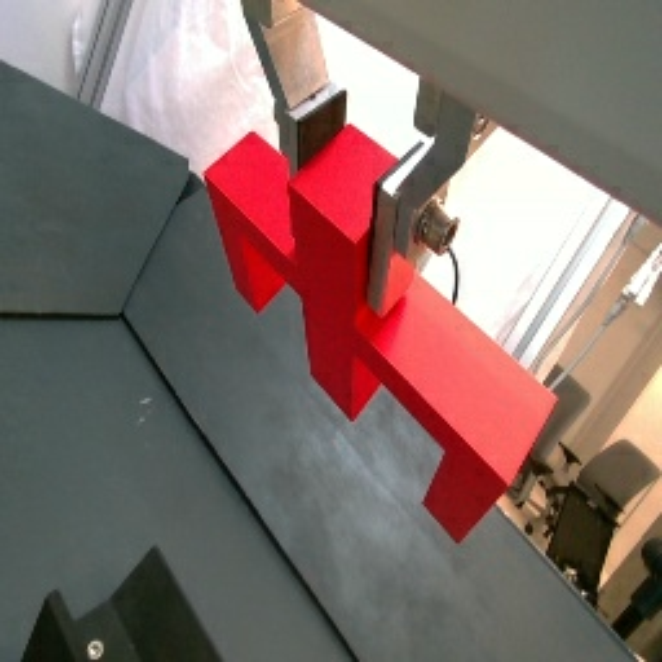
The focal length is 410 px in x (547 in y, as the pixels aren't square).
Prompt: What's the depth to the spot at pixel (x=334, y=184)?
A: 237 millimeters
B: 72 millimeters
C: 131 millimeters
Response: C

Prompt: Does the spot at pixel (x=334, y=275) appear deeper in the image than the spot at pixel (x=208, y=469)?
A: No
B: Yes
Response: A

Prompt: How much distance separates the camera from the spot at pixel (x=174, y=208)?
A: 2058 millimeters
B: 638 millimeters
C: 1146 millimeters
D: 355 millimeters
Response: B

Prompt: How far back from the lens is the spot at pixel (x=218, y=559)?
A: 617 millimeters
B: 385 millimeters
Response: B

